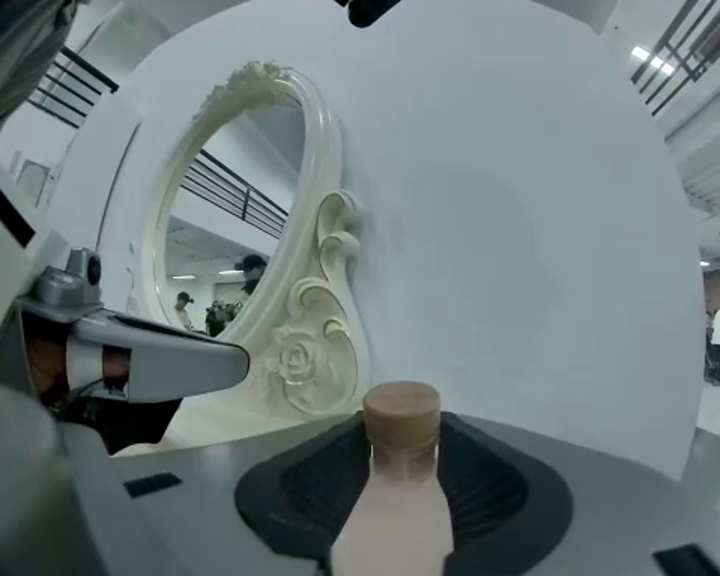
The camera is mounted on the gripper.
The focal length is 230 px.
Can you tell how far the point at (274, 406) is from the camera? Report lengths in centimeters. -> approximately 30.8 centimeters
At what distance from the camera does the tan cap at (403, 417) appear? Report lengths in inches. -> approximately 3.0 inches
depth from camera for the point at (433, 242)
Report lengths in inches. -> approximately 12.3 inches
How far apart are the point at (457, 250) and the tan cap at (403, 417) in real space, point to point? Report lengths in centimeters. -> approximately 27.6 centimeters
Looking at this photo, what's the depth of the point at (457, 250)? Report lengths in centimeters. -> approximately 30.1 centimeters
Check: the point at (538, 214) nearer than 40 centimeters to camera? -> yes
